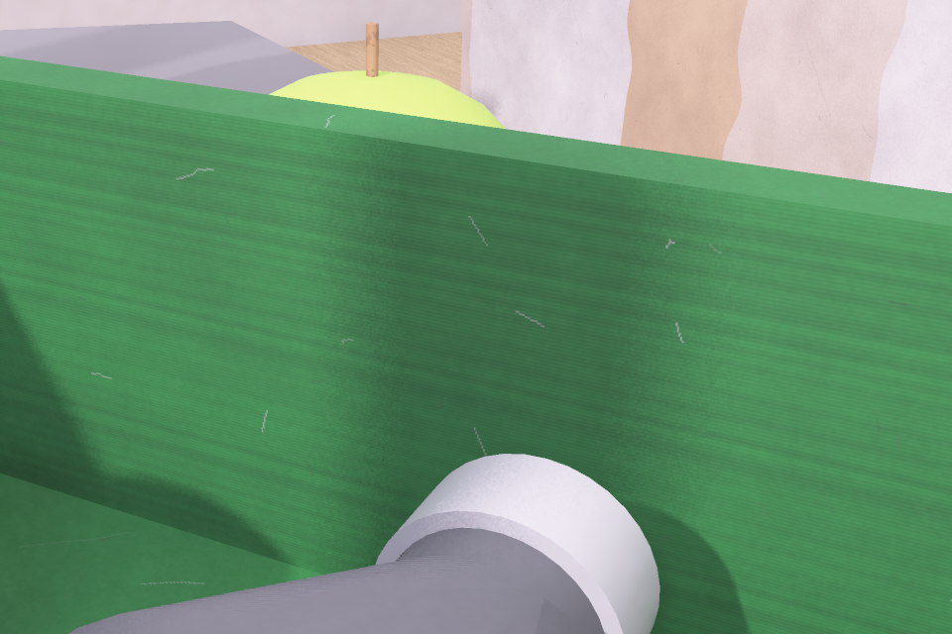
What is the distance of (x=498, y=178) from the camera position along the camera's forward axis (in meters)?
0.14

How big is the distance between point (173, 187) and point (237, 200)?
11mm

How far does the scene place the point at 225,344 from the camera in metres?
0.17

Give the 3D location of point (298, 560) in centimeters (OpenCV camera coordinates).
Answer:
(-2.8, 3.9, 17.7)

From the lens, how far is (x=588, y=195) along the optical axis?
0.14 m

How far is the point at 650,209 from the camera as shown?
132mm

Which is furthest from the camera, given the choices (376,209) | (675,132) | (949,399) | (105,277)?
(675,132)

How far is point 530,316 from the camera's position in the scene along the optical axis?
14.4 cm

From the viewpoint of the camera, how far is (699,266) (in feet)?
0.43

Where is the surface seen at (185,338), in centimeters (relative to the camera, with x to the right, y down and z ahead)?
(-4.4, 0.3, 17.0)

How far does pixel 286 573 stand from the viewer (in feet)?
0.58

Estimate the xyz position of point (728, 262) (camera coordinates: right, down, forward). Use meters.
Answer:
(0.030, -0.006, 0.131)

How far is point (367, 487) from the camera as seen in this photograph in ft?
0.54

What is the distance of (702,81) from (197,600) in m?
0.52

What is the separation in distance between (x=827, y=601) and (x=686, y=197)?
0.06 m

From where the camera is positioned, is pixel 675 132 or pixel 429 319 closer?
pixel 429 319

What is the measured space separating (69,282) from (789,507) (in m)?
0.11

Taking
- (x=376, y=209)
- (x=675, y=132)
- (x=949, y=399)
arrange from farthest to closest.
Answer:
1. (x=675, y=132)
2. (x=376, y=209)
3. (x=949, y=399)

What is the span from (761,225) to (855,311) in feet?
0.05

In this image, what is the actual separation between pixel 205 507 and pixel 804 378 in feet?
0.33

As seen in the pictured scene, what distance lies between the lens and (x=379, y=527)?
168mm

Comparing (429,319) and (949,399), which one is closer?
(949,399)
